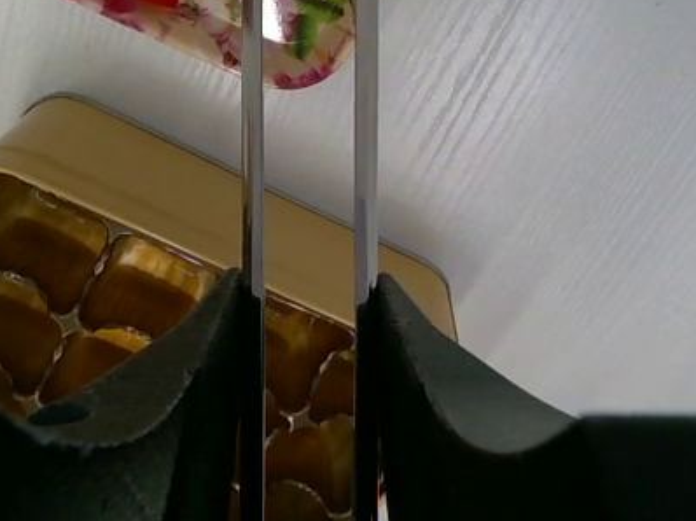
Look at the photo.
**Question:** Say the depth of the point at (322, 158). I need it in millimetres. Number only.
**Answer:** 251

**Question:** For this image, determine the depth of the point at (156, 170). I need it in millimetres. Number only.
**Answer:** 227

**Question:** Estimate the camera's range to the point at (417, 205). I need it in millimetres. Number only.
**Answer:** 261

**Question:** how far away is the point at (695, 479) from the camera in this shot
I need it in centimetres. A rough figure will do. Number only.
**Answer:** 3

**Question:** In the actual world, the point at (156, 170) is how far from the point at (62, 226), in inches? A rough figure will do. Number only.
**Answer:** 2

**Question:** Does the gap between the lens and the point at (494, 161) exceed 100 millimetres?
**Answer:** Yes.

